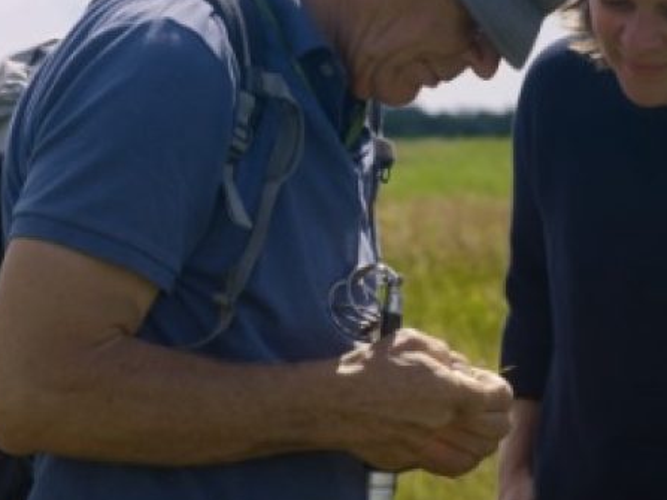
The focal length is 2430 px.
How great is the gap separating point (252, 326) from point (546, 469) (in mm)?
658

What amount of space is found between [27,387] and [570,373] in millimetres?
859

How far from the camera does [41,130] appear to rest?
2.47 m

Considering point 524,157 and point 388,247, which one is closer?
point 524,157

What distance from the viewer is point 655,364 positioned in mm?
2945

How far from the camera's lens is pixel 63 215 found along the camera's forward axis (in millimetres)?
2398

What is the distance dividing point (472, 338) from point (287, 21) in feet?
28.3

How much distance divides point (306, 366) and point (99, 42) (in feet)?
1.32

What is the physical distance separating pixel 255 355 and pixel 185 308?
9 centimetres

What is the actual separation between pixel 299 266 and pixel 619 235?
0.54m

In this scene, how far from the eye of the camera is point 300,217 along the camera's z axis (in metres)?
2.60

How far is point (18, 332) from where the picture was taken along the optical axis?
2.45 m

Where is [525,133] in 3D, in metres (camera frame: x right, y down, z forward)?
(0.25, -0.15, 3.15)

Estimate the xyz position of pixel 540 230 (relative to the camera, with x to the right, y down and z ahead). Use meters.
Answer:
(0.28, -0.03, 3.24)

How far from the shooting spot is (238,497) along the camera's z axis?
2.61 meters

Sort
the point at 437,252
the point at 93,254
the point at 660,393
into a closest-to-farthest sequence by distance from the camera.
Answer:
the point at 93,254 < the point at 660,393 < the point at 437,252

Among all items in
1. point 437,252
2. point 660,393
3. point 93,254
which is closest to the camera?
point 93,254

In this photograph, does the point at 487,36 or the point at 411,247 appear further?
the point at 411,247

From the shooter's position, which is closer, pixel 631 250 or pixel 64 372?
pixel 64 372

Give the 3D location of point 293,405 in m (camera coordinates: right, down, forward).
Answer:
(-0.04, 0.16, 2.54)

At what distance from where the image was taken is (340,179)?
2658 millimetres

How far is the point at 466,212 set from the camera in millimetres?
22450

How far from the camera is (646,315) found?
2.95 meters
